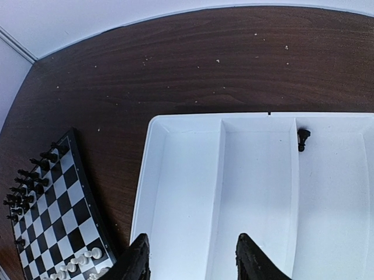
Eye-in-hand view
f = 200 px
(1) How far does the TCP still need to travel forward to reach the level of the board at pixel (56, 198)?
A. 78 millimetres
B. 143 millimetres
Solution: B. 143 millimetres
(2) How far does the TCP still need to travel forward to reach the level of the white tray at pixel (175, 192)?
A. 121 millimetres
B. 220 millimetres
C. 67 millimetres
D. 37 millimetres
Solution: A. 121 millimetres
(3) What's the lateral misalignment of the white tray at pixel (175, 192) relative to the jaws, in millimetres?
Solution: Left 19 millimetres
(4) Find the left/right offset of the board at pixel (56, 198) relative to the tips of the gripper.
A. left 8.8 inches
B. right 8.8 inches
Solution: A. left 8.8 inches
